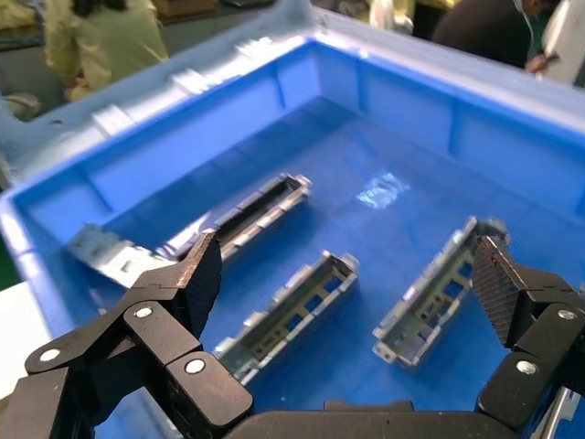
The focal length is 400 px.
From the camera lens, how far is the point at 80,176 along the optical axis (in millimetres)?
364

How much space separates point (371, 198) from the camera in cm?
36.6

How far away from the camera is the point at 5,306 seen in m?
0.70

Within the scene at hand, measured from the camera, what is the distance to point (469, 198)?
0.34 metres

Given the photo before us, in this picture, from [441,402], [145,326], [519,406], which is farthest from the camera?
[441,402]

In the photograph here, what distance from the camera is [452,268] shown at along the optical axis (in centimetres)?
28.4

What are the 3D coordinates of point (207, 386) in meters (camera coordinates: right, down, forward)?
(-0.016, 0.033, 0.079)

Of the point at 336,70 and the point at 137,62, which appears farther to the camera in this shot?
the point at 137,62

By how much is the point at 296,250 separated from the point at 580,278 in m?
0.22

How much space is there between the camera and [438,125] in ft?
1.22

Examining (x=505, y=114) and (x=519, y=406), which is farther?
(x=505, y=114)

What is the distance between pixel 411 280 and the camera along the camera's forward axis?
11.84 inches

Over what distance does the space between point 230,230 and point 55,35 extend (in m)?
1.73

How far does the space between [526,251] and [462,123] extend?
126mm

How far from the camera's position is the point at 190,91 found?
591mm

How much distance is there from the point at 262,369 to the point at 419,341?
10.4 centimetres

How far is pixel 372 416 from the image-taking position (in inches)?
2.57

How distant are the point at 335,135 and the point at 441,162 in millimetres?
117

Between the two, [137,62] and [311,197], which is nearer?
[311,197]

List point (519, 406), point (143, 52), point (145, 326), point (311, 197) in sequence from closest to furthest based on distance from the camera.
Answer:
point (519, 406) → point (145, 326) → point (311, 197) → point (143, 52)

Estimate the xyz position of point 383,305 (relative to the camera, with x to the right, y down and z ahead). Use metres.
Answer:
(0.068, 0.063, 0.291)

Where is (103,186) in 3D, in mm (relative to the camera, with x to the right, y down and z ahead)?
(-172, -31, 381)

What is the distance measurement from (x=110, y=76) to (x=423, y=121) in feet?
5.74
